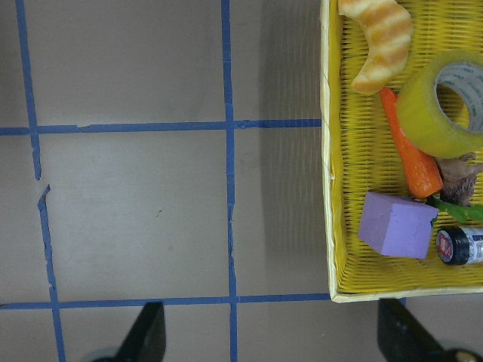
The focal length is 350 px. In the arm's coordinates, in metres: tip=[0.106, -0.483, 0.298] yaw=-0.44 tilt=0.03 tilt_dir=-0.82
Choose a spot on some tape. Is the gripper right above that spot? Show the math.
Tape: at (456, 69)
Spot straight below the gripper: (247, 200)
Error right in the picture ~ 0.232 m
Error up in the picture ~ 0.150 m
Picture right, in the arm's axes = (cos(yaw), sin(yaw)) = (cos(-0.44), sin(-0.44)) = (0.905, -0.426)
Picture up, in the arm's axes = (-sin(yaw), cos(yaw)) = (0.426, 0.905)
Move = error right * picture right + error up * picture up = 0.232 * (0.905, -0.426) + 0.150 * (0.426, 0.905) = (0.274, 0.037) m
Target = tip + move = (0.106, -0.483) + (0.274, 0.037) = (0.380, -0.446) m
Distance to move = sqrt(0.274**2 + 0.037**2) = 0.276 m
Lined up (within 0.02 m)? 0.276 >= 0.02, so no
